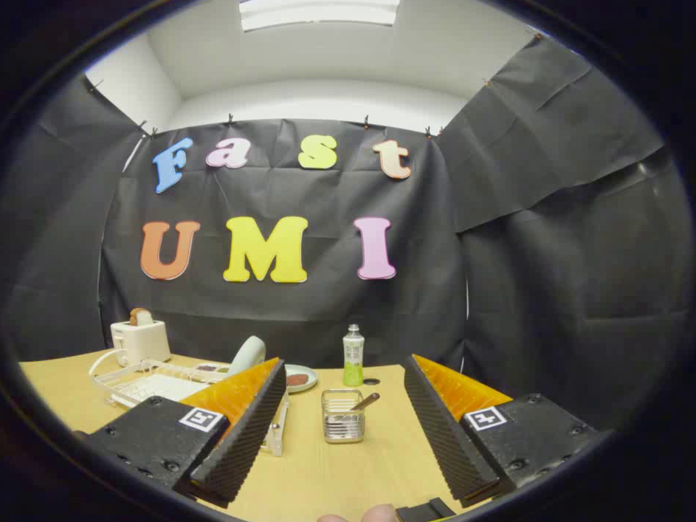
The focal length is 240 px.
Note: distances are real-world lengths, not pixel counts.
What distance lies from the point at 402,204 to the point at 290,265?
1.945 feet

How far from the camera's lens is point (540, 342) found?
1.702 ft

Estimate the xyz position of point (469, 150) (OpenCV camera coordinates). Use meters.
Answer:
(0.578, -0.612, 0.910)

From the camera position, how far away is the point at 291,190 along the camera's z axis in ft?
3.36

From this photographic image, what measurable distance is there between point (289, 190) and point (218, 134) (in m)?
0.65

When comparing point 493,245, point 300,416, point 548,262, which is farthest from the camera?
point 493,245

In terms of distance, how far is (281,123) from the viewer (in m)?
1.11

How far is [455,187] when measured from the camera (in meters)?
1.05

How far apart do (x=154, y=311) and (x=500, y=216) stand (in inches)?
58.54

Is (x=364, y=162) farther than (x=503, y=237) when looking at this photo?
Yes

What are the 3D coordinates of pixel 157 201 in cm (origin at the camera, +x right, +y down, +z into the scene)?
(-92.1, -33.6, 83.5)

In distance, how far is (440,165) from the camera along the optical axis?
1131 mm

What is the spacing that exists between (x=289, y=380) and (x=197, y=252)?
694 millimetres

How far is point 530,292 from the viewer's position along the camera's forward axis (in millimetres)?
607

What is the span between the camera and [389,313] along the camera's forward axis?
36.63 inches

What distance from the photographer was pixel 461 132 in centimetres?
94.4

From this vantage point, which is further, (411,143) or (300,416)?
(411,143)

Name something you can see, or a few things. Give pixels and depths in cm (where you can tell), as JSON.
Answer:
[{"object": "pale plate", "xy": [248, 354]}, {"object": "white toaster", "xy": [139, 338]}, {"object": "white wire dish rack", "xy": [145, 380]}, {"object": "green bottle", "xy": [353, 356], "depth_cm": 59.0}, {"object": "brown-handled spoon", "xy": [365, 402], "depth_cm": 30.6}]
